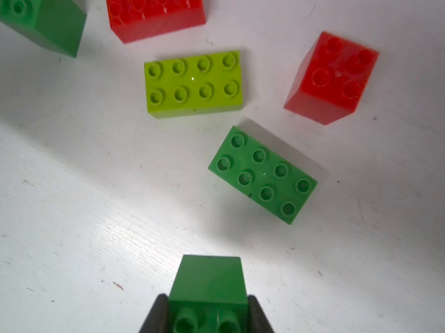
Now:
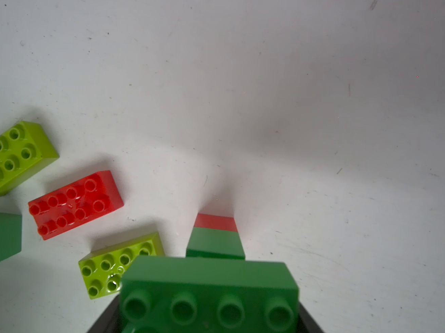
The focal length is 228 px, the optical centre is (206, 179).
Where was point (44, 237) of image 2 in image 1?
[113, 25]
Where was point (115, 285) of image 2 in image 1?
[184, 96]
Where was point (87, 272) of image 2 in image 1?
[152, 73]
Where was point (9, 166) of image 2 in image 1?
out of view
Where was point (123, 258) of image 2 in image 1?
[200, 64]
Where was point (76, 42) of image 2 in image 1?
out of view
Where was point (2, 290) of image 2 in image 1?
[45, 100]
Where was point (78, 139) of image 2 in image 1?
out of view
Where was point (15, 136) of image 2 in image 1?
out of view
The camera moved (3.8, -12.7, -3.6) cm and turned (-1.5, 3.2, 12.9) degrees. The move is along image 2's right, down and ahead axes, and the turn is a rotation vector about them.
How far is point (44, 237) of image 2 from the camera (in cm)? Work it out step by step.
Same point in image 1: (113, 25)
Lens distortion: small, but non-square pixels can throw off triangulation
Depth by eye ≈ 18.2 cm
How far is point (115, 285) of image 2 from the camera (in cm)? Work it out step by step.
Same point in image 1: (184, 96)
Lens distortion: small, but non-square pixels can throw off triangulation
Depth by eye ≈ 18.3 cm
